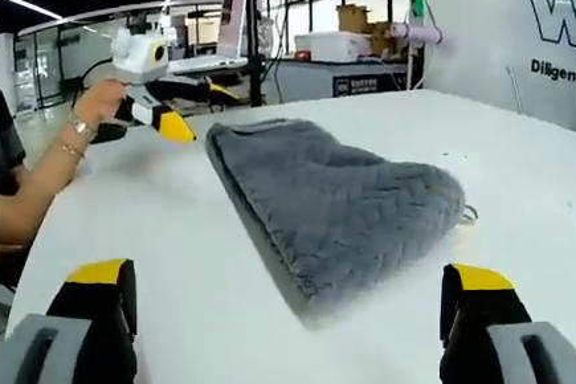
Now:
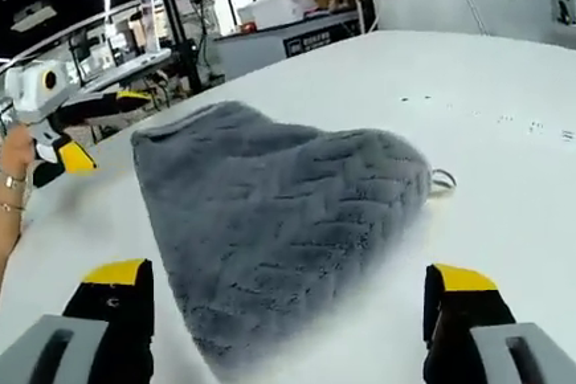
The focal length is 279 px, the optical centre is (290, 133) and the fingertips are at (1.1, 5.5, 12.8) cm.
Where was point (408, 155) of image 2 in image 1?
[454, 186]
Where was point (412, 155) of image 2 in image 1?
[456, 187]
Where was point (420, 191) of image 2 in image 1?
[456, 213]
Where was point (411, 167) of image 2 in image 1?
[454, 194]
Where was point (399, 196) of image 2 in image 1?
[444, 210]
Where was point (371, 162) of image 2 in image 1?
[429, 185]
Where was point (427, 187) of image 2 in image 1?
[459, 213]
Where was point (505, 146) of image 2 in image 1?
[519, 202]
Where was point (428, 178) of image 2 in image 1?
[462, 207]
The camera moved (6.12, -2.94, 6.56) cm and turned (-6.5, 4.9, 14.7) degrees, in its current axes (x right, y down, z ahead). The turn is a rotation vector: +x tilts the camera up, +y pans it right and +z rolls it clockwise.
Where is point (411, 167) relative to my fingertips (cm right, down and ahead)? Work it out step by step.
Same point in image 1: (454, 194)
Lens distortion: large, but it has little effect on this depth
Corrected for the turn = (454, 194) rotated by (6.5, -4.9, -14.7) degrees = (428, 122)
Shift in y = 122 - 167 = -45 px
Pixels from centre = 122 - 133 = -11 px
Depth = (focal length * move down - pixels from centre * move ahead) / shift = (279 * (-2.94) - (-11) * 6.56) / (-45) = (-820.26 - (-72.16)) / (-45) = -748.1 / (-45) = 16.6 cm
Right of the camera: about 7.7 cm
Down from the camera: about 2.2 cm
From the fingertips = (right, down, depth) - fingertips = (7.7, 2.2, 16.6) - (1.1, 5.5, 12.8) = (6.6, -3.3, 3.8) cm
Between the fingers? no
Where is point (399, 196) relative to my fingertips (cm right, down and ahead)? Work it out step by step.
Same point in image 1: (444, 210)
Lens distortion: large, but it has little effect on this depth
Corrected for the turn = (444, 210) rotated by (6.5, -4.9, -14.7) degrees = (422, 139)
Shift in y = 139 - 196 = -57 px
Pixels from centre = 139 - 133 = 6 px
Depth = (focal length * move down - pixels from centre * move ahead) / shift = (279 * (-2.94) - 6 * 6.56) / (-57) = (-820.26 - 39.36) / (-57) = -859.62 / (-57) = 15.1 cm
Right of the camera: about 6.3 cm
Down from the camera: about 3.7 cm
From the fingertips = (right, down, depth) - fingertips = (6.3, 3.7, 15.1) - (1.1, 5.5, 12.8) = (5.2, -1.8, 2.3) cm
Between the fingers? no
